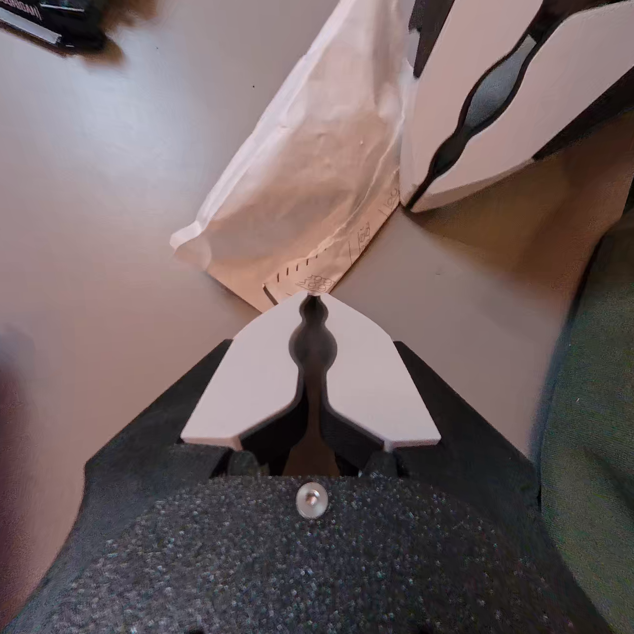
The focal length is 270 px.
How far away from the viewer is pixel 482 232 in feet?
0.539

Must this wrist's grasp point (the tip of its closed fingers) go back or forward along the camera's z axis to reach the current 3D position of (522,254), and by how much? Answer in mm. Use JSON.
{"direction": "forward", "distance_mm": 24}

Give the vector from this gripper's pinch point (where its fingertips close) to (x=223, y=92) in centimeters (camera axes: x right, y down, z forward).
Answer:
(-5.0, -11.3, 0.1)

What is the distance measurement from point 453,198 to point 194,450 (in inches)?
6.09

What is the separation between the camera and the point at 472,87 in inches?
4.09

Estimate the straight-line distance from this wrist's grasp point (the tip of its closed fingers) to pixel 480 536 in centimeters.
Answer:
11.3

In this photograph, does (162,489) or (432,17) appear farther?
(432,17)

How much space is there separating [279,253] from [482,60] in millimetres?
106

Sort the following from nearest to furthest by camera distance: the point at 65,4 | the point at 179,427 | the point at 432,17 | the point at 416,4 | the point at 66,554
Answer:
1. the point at 66,554
2. the point at 179,427
3. the point at 432,17
4. the point at 65,4
5. the point at 416,4

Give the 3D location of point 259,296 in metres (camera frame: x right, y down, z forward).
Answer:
(-0.030, -0.011, 0.136)

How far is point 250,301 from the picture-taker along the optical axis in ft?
0.447

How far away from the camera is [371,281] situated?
0.152m

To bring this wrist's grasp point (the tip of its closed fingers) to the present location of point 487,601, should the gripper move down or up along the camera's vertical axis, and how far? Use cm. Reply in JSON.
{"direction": "down", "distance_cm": 5.1}

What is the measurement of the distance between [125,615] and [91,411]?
12.1cm

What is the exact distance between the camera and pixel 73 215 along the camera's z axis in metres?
0.130

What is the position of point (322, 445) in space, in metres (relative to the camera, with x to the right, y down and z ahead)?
(0.003, 0.069, 0.142)

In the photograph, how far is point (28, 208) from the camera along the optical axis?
127mm

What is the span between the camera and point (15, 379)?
12.2cm

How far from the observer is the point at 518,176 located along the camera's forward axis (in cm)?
17.0

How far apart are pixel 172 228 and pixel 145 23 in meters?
0.110

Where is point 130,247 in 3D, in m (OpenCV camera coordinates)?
(-0.094, -0.035, 0.133)

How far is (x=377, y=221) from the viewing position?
0.493ft

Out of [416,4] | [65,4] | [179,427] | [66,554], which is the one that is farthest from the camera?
[416,4]

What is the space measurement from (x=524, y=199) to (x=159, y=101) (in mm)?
221

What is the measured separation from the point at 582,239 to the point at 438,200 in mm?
117

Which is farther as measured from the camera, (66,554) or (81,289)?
(81,289)

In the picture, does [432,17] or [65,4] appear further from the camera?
[65,4]
